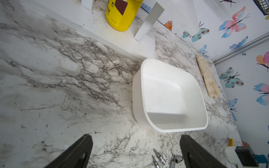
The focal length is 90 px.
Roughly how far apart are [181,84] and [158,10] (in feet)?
0.775

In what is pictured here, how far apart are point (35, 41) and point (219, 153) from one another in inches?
25.30

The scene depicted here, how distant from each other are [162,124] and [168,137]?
4.0cm

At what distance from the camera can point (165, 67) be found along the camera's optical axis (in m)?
0.272

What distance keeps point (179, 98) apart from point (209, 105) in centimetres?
23.1

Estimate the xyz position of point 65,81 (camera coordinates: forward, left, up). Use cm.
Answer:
(18.0, 13.4, 0.8)

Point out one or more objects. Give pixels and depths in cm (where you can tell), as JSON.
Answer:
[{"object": "yellow tub", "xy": [118, 14], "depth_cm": 23.0}, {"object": "glossy white storage box", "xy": [136, 102]}]

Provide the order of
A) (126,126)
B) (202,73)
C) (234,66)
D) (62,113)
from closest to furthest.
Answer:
(62,113)
(126,126)
(202,73)
(234,66)

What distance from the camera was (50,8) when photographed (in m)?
0.193

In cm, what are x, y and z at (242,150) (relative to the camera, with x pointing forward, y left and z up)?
(20.3, -23.2, -13.0)

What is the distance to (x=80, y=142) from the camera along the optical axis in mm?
80

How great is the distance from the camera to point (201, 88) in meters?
0.472

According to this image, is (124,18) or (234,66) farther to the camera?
(234,66)

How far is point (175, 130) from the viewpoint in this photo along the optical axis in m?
0.199

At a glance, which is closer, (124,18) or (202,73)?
(124,18)

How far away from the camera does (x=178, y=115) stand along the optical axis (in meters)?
0.313

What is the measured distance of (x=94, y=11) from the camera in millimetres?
251

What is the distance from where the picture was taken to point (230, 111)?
57.4cm
